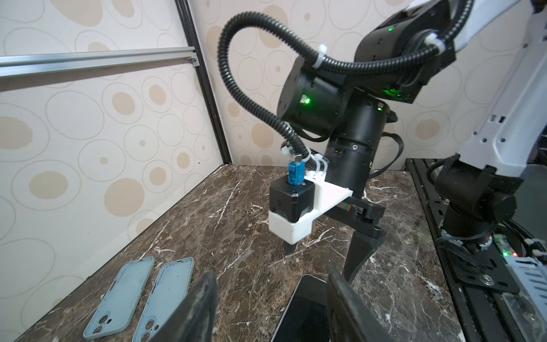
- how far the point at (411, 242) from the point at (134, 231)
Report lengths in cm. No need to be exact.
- 72 centimeters
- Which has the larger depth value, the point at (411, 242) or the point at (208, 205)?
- the point at (208, 205)
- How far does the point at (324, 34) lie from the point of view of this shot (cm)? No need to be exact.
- 56 centimeters
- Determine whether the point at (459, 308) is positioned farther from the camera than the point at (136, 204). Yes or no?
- no
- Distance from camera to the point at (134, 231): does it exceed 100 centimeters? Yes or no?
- no
